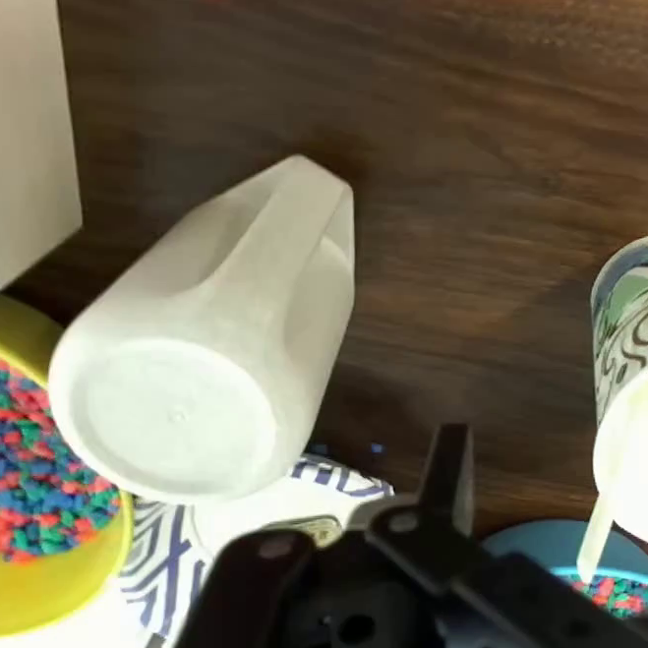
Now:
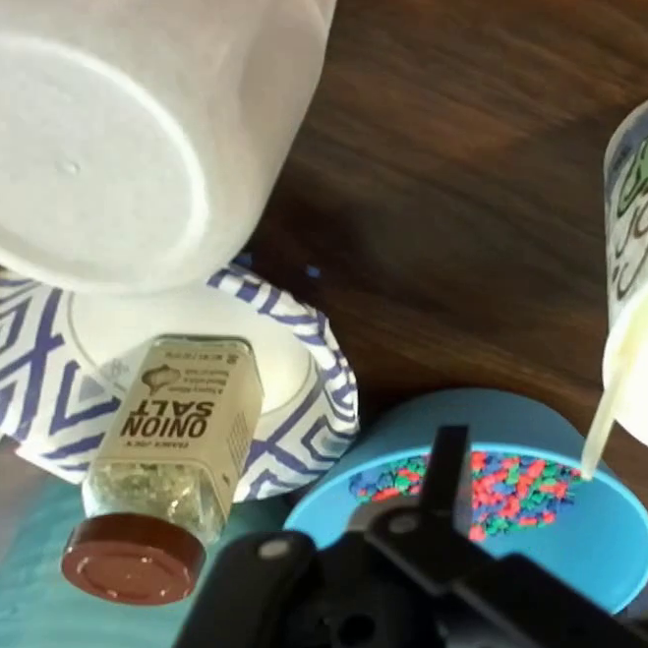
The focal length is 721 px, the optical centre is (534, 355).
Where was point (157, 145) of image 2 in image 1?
[233, 389]
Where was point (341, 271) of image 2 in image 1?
[400, 443]
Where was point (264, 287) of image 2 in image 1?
[335, 470]
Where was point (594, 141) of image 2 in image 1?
[580, 296]
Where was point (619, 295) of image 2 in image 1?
[599, 423]
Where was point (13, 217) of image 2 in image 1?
[143, 460]
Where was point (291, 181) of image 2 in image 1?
[349, 379]
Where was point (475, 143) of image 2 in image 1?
[484, 318]
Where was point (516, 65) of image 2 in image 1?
[502, 254]
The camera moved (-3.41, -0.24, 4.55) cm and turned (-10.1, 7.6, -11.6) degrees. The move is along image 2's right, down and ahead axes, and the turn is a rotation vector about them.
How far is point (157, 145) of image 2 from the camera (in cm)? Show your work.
Match in image 1: (233, 389)
Lens distortion: small
Corrected for the turn = (233, 389) rotated by (10.1, -7.6, 11.6) degrees = (121, 183)
Parallax in y = 183 − 145 = 38 px
Pixels from centre = 183 − 355 = -172 px
Depth = (focal length × move down − pixels from centre × move ahead) ÷ parallax = (721 × (-0.24) − (-172) × 4.55) ÷ 38 = (-173.04 − (-782.6)) ÷ 38 = 609.56 ÷ 38 = 16.0 cm
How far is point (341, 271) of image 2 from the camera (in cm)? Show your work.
Match in image 1: (400, 443)
Lens distortion: small
Corrected for the turn = (400, 443) rotated by (10.1, -7.6, 11.6) degrees = (296, 277)
Parallax in x = 296 − 341 = -45 px
Pixels from centre = 296 − 534 = -238 px
Depth = (focal length × move right − pixels from centre × move ahead) ÷ parallax = (721 × (-3.41) − (-238) × 4.55) ÷ (-45) = (-2458.61 − (-1082.9)) ÷ (-45) = -1375.71 ÷ (-45) = 30.6 cm
